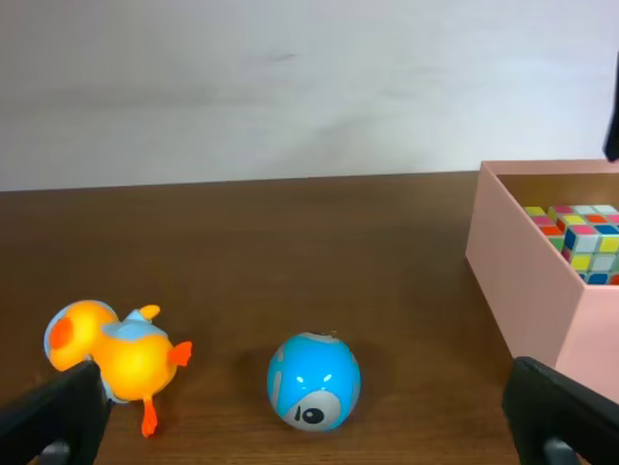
In reality, the ball is 2 inches wide.
The orange toy has a depth from the camera of 11 inches.
